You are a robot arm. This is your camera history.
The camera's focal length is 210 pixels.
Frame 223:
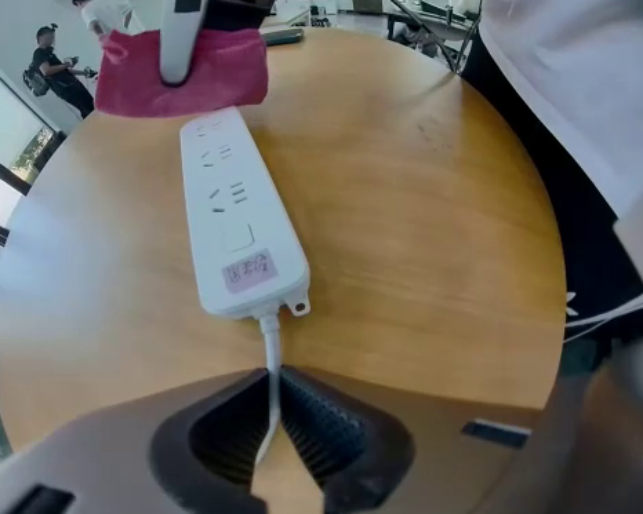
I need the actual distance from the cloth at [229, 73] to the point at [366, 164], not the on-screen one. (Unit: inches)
5.2 inches

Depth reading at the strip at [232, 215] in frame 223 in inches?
4.3 inches

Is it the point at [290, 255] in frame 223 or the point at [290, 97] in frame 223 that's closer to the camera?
the point at [290, 255] in frame 223

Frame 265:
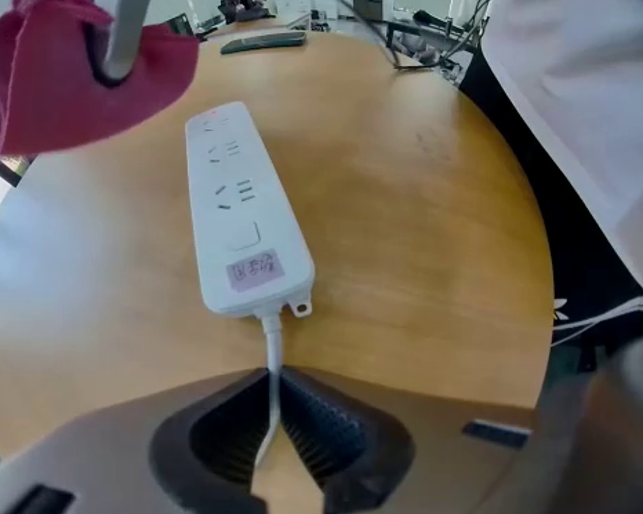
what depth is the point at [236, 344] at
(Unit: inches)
4.0 inches

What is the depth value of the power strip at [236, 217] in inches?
3.8 inches

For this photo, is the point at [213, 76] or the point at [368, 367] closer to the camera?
the point at [368, 367]

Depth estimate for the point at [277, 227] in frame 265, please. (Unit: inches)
3.8 inches

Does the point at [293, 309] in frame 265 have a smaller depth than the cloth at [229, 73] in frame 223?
yes

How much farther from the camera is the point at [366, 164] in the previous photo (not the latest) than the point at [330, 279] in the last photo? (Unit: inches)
1.2 inches

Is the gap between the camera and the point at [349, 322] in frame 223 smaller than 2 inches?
no

